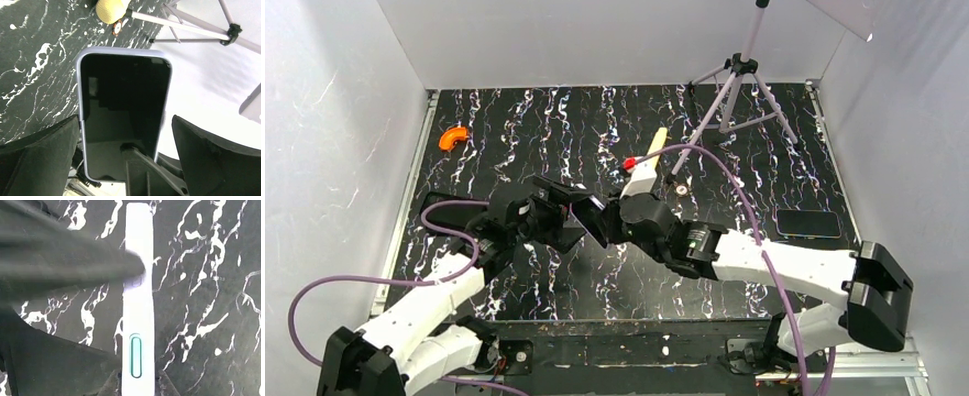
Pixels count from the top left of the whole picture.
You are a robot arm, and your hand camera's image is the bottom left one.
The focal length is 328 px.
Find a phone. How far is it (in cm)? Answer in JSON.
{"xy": [137, 299], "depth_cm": 13.1}
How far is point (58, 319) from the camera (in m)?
0.403
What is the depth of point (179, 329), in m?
0.338
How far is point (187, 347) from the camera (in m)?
0.331
